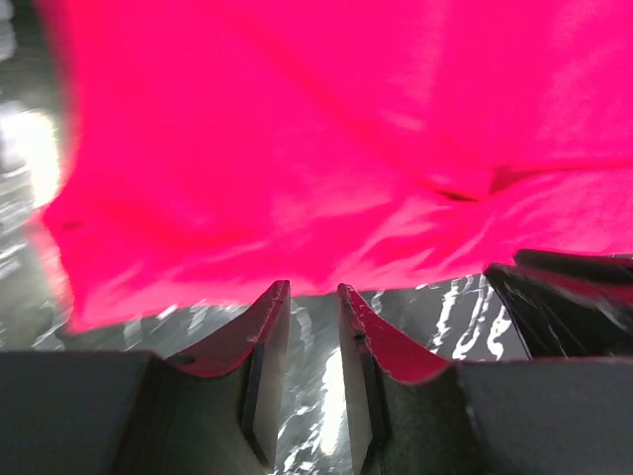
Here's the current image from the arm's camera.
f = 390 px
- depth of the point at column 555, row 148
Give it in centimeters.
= 29.2
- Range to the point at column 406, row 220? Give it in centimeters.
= 25.9
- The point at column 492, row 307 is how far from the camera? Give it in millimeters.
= 349
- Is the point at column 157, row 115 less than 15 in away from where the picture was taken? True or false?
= true
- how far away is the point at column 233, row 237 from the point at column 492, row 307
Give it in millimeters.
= 250
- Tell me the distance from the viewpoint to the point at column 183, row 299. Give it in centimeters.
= 22.7
